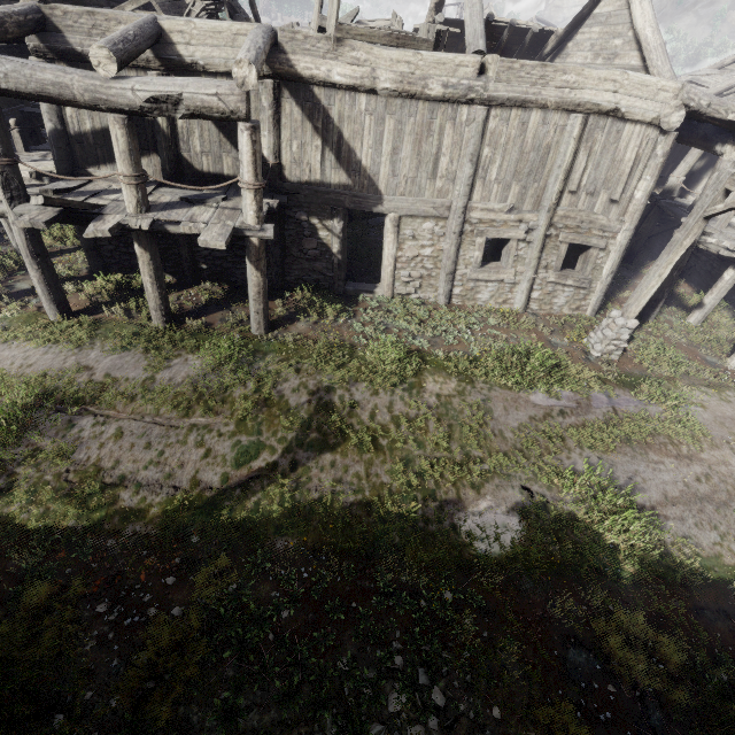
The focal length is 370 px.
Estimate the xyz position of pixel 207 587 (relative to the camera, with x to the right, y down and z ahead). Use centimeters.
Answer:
(-226, 310, 518)

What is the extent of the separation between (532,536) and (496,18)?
647 inches

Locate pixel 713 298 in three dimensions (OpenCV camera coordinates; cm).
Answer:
(1126, -226, 1195)

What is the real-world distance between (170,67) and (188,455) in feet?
26.3

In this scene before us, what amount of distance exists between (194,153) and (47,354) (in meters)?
5.58

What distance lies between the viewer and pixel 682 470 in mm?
7613

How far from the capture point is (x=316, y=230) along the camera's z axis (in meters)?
9.95

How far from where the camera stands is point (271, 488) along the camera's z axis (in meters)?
6.17

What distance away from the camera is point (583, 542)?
6145mm

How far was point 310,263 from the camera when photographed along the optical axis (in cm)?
1050

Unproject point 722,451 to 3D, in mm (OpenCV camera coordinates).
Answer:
(7896, 1875, 8164)

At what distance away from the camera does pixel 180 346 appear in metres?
8.34

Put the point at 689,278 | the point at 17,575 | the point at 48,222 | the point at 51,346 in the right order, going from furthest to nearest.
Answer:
1. the point at 689,278
2. the point at 51,346
3. the point at 48,222
4. the point at 17,575

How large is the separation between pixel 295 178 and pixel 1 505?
8557mm

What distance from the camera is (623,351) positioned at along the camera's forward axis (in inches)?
417

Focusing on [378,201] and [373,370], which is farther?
[378,201]

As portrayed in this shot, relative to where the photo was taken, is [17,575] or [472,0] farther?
[472,0]

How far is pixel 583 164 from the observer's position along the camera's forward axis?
9.20 metres

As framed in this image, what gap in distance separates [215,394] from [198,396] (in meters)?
0.33

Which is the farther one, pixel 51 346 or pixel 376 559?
pixel 51 346

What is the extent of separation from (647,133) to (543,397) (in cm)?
690

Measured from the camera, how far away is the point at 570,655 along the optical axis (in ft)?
16.9

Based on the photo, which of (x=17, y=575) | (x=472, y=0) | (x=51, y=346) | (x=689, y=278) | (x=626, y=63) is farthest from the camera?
(x=689, y=278)
